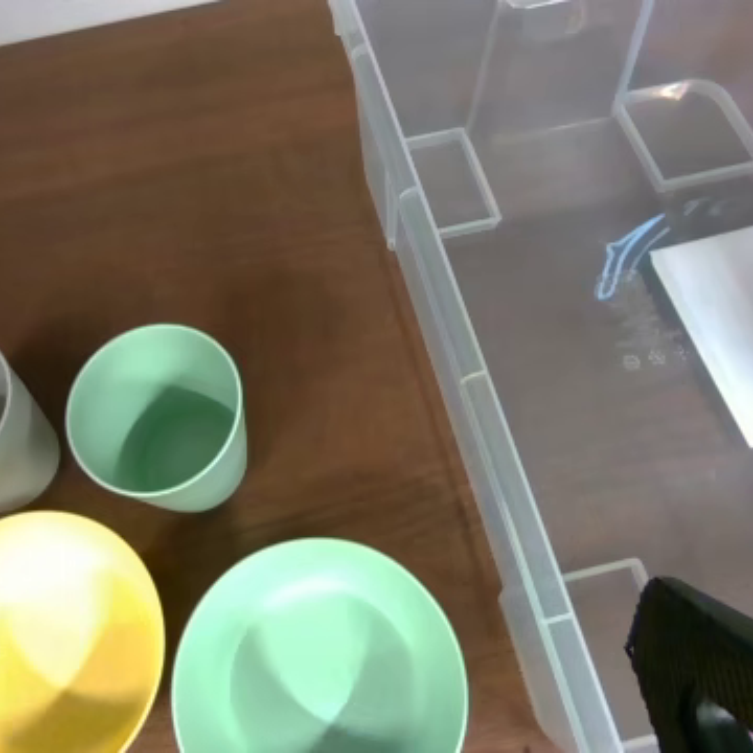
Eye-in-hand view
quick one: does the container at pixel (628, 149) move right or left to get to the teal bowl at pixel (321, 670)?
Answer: left
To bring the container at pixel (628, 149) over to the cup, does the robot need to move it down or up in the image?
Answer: down
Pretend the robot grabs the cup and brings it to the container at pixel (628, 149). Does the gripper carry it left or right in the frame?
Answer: right
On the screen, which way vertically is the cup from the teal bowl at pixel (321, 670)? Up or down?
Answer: up
